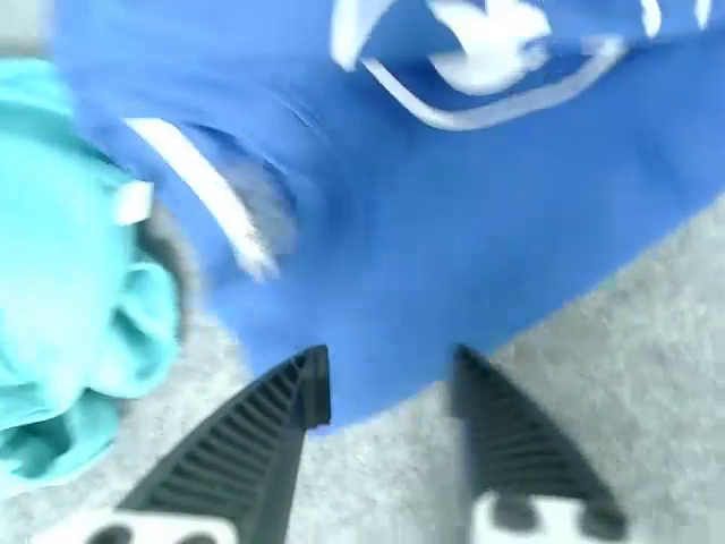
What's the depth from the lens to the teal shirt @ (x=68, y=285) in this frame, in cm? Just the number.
18
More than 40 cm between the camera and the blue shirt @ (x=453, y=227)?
nope
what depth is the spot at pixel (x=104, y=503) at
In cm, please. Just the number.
22
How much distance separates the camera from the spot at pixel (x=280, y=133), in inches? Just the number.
7
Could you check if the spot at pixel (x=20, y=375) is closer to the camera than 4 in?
nope
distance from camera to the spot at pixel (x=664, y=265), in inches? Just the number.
7
